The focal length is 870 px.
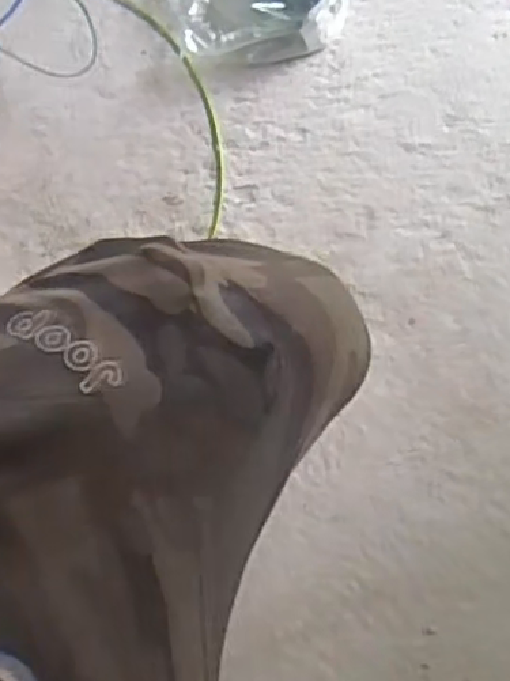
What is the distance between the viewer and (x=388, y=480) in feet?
2.690

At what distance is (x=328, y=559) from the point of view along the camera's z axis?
802 mm

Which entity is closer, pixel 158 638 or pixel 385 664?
pixel 158 638

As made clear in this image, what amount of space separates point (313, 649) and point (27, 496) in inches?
14.78

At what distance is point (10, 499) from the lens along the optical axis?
0.500 metres

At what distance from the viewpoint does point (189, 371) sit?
1.711ft

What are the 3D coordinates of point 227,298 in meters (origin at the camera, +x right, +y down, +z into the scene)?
(-0.017, -0.027, 0.536)

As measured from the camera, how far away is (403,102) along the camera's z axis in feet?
2.942

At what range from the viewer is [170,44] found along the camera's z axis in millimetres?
901

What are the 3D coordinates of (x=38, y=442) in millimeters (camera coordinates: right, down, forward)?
(-121, 55, 495)

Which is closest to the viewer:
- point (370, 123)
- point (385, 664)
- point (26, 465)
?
point (26, 465)

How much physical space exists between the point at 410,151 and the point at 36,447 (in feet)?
1.772

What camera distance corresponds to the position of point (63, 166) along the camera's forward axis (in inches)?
33.76

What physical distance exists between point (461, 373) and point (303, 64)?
0.353m

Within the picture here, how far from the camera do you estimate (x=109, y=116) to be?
0.878 meters

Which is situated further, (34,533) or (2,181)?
(2,181)

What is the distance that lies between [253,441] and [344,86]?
49.3cm

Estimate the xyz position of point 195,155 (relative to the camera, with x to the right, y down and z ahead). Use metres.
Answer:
(-0.061, -0.189, 0.872)

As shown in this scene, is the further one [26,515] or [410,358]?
[410,358]

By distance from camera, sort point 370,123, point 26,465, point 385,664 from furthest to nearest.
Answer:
1. point 370,123
2. point 385,664
3. point 26,465

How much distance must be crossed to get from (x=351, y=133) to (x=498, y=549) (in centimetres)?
41.4

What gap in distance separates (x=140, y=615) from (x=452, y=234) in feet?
1.647

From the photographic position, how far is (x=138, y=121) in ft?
2.876
